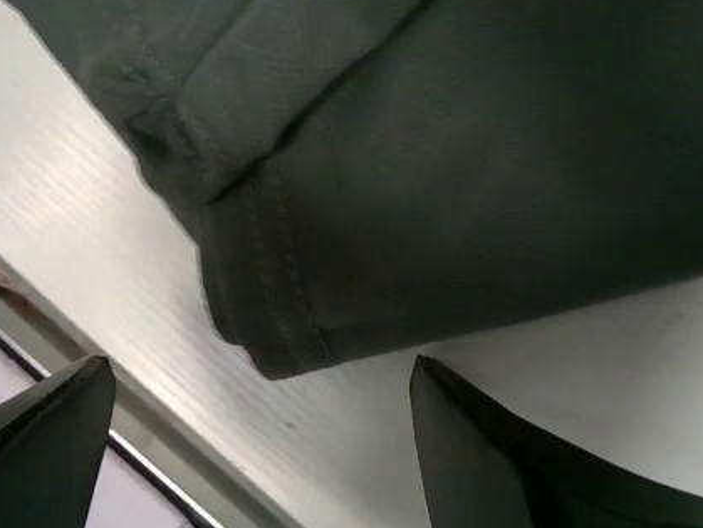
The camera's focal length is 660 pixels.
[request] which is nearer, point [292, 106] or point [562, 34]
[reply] Point [562, 34]
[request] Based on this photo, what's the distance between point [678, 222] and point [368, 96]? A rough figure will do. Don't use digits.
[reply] Five centimetres
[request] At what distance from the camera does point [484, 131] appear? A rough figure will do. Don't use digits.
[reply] Eleven centimetres
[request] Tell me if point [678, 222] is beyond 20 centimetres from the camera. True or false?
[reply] False
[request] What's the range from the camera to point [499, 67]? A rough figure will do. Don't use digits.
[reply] Eleven centimetres
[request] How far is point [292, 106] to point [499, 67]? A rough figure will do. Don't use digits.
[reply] Four centimetres
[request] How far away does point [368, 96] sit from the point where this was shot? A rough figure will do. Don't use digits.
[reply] Twelve centimetres
